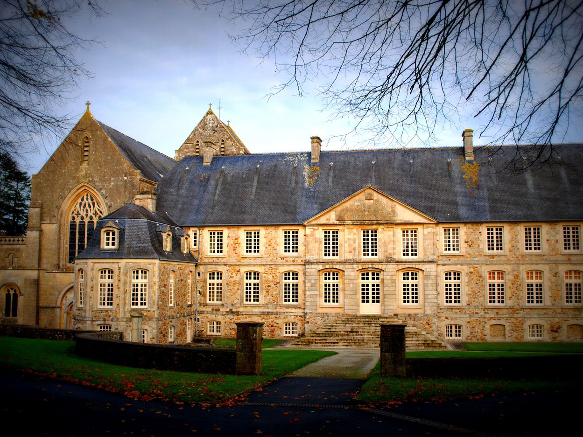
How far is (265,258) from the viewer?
32900mm

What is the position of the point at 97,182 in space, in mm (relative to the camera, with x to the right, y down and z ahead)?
(-12192, -2292, 33828)

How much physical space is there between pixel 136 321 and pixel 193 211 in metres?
9.25

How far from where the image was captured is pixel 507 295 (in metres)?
30.5

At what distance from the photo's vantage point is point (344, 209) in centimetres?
3190

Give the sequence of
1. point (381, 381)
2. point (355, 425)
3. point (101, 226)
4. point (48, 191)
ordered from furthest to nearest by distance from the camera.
point (48, 191), point (101, 226), point (381, 381), point (355, 425)

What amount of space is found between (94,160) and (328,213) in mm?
15184

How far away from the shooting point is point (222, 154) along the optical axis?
4766 cm

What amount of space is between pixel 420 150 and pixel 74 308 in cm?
2358

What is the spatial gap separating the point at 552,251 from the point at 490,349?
7.77 metres

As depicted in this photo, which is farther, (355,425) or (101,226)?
(101,226)

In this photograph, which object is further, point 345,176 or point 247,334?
point 345,176

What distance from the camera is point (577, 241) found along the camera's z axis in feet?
99.9

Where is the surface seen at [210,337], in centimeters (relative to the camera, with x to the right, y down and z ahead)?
(-494, 724, 3273)

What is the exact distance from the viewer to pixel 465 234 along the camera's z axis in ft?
102

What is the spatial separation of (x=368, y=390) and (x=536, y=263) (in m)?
20.7

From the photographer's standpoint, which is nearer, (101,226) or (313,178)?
(101,226)

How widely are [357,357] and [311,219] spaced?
11117 mm

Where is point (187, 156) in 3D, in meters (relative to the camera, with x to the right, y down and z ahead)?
(-7.79, -4.66, 40.41)

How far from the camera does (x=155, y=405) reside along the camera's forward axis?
11.4 metres

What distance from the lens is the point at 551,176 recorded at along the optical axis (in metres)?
32.6

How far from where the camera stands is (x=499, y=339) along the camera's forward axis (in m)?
30.3

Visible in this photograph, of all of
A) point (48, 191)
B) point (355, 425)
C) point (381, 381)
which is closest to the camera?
point (355, 425)
